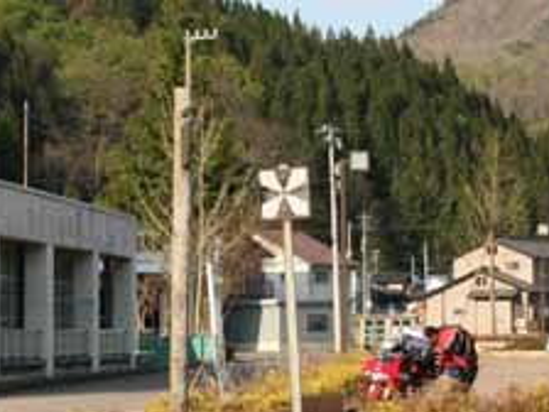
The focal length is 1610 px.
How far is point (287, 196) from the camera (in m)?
8.320
